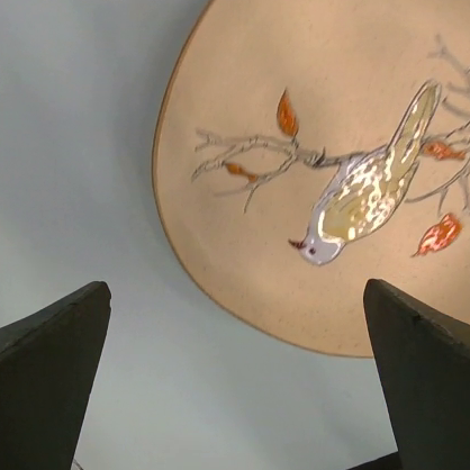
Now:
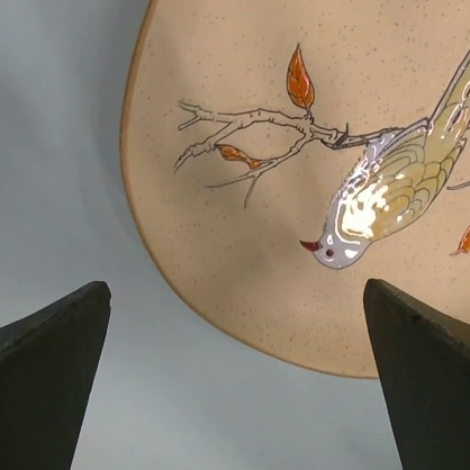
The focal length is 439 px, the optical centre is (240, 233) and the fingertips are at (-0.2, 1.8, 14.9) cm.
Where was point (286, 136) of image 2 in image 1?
[277, 157]
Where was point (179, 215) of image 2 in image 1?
[194, 216]
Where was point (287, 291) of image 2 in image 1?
[278, 281]
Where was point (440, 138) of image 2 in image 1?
[397, 161]
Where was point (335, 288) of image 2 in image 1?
[317, 280]
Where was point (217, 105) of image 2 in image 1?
[224, 132]
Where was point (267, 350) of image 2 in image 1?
[260, 327]
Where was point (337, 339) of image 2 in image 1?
[318, 322]
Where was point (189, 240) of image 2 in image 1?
[201, 236]
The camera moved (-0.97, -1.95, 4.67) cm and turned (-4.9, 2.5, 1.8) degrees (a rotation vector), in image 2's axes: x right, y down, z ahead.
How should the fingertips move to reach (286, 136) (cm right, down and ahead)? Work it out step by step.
Match in image 1: (277, 157)
Lens distortion: small
Without the rotation = (277, 157) rotated by (4.9, -2.5, -1.8) degrees = (255, 117)
Shift in x = 255 − 286 = -31 px
Pixels from centre = 255 − 240 = 15 px
Depth = (focal length × move right − pixels from centre × move ahead) / shift = (439 × (-0.97) − 15 × 4.67) / (-31) = (-425.83 − 70.05) / (-31) = -495.88 / (-31) = 16.0 cm
Right of the camera = (x − centre x) × depth / focal length = (286 − 240) × 16.0 / 439 = 1.7 cm
Down from the camera = (y − centre y) × depth / focal length = (136 − 233) × 16.0 / 439 = -3.5 cm
Offset = (right, down, depth) − fingertips = (1.7, -3.5, 16.0) − (-0.2, 1.8, 14.9) = (1.9, -5.3, 1.1) cm
Between the fingers? no
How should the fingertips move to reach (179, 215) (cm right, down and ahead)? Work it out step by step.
Match in image 1: (194, 216)
Lens distortion: small
Without the rotation = (194, 216) rotated by (4.9, -2.5, -1.8) degrees = (173, 180)
Shift in y = 180 − 215 = -35 px
Pixels from centre = 180 − 233 = -53 px
Depth = (focal length × move down − pixels from centre × move ahead) / shift = (439 × (-1.95) − (-53) × 4.67) / (-35) = (-856.05 − (-247.51)) / (-35) = -608.54 / (-35) = 17.4 cm
Right of the camera = (x − centre x) × depth / focal length = (179 − 240) × 17.4 / 439 = -2.4 cm
Down from the camera = (y − centre y) × depth / focal length = (215 − 233) × 17.4 / 439 = -0.7 cm
Offset = (right, down, depth) − fingertips = (-2.4, -0.7, 17.4) − (-0.2, 1.8, 14.9) = (-2.2, -2.5, 2.5) cm
Between the fingers? no
